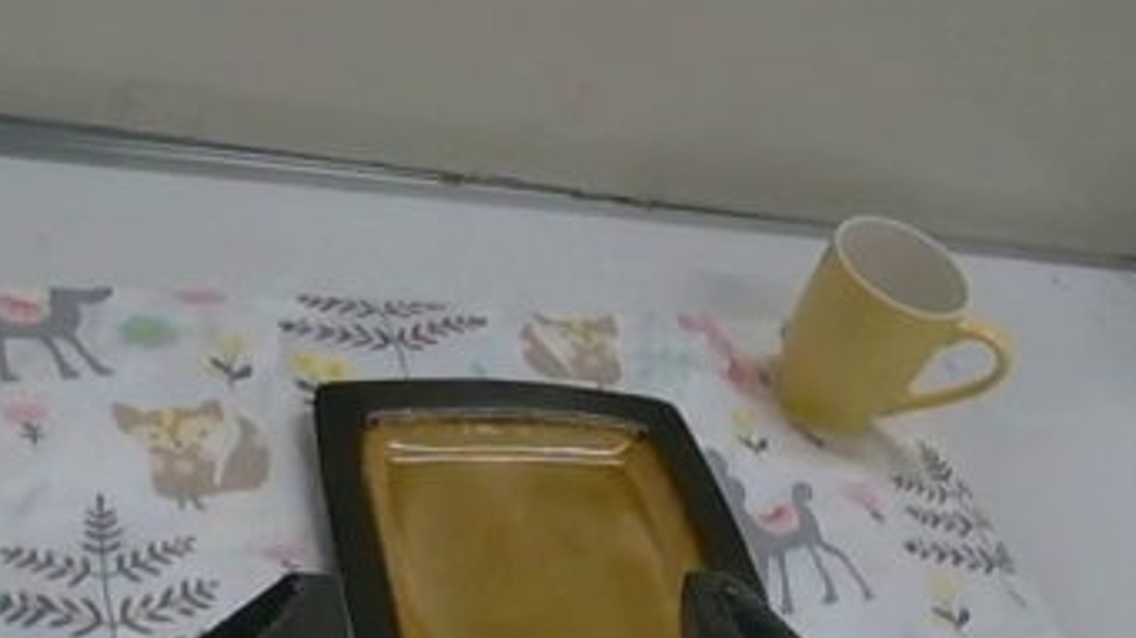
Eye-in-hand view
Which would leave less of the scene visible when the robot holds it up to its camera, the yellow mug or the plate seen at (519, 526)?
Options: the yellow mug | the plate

the plate

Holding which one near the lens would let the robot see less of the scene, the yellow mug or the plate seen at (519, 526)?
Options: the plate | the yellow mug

the plate

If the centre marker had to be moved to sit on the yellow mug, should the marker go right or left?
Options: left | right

right

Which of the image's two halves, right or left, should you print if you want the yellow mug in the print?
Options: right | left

right

